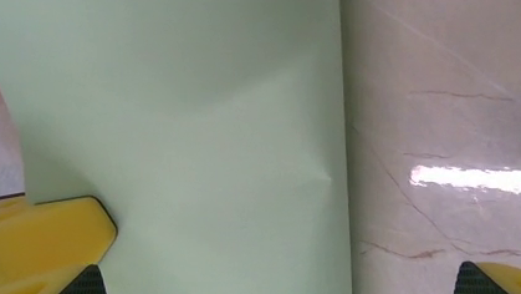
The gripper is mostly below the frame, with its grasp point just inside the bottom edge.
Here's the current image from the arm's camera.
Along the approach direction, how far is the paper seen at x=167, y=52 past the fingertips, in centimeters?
4.5cm
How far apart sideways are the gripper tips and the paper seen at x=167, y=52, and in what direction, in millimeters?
27mm left
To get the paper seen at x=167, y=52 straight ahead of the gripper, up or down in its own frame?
up
